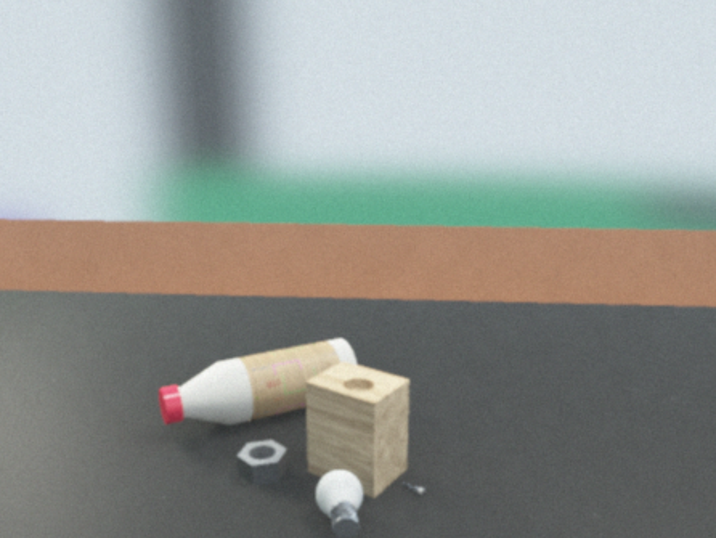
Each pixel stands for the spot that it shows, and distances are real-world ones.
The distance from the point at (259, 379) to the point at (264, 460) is 87 millimeters.
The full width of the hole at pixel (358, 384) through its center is 23 millimeters.
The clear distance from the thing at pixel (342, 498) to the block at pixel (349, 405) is 13 millimeters.
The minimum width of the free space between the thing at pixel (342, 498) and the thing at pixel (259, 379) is 121 millimeters.
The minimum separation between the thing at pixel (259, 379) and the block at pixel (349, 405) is 57 millimeters.
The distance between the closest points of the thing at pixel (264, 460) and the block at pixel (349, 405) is 17 millimeters.
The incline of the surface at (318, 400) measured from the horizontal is 90 deg.
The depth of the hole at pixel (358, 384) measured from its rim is 8 millimeters.
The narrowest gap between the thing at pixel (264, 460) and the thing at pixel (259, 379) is 46 millimeters.
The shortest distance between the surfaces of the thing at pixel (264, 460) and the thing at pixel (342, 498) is 45 millimeters.
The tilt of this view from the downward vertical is 75 deg.
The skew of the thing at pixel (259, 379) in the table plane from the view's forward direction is 62 deg.
